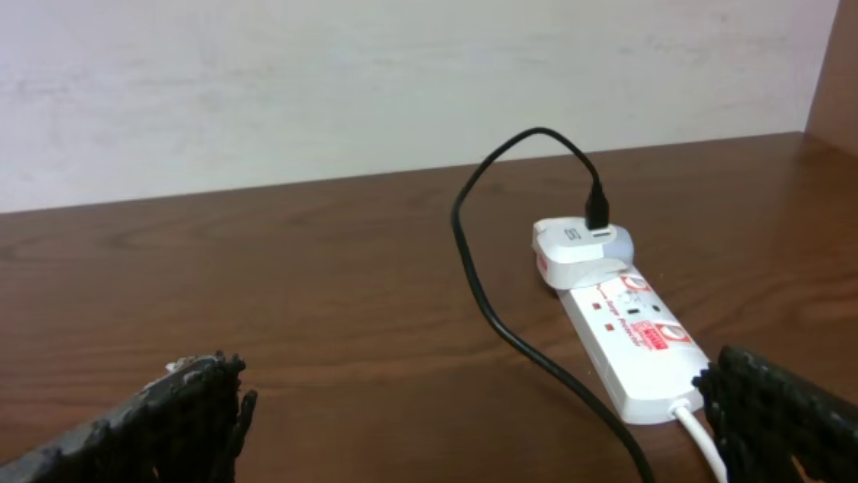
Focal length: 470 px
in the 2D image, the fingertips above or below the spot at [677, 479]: above
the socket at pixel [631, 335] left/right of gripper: right
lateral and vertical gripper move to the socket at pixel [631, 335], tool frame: 11.2 cm right, then 12.5 cm down
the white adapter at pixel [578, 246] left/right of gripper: right
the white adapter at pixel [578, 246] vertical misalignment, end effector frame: 9.0 cm down
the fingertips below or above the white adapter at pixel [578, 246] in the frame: below
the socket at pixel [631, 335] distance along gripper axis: 18.2 cm
